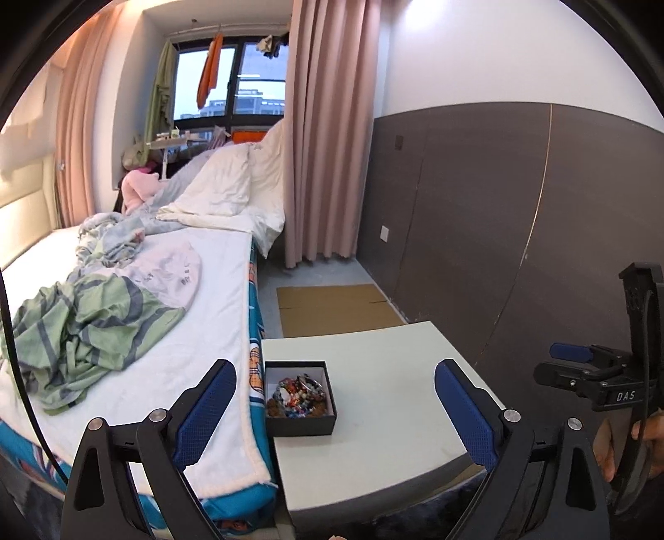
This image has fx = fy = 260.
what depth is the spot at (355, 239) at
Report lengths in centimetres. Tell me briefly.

The camera is separated from the spot at (355, 239) by 202.9 cm.

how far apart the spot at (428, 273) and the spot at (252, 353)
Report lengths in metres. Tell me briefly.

Taking depth into account, the spot at (428, 273) and the spot at (252, 353) are 1.002 m apart.

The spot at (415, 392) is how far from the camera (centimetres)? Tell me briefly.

Looking through the camera, the spot at (415, 392) is about 45.2 cm away.

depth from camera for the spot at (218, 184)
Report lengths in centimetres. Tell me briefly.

The camera sees the spot at (218, 184) at a depth of 146.9 cm.

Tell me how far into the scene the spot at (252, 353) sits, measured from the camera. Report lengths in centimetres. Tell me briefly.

Relative to the camera, the spot at (252, 353) sits at a depth of 50.5 cm.

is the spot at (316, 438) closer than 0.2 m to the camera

no

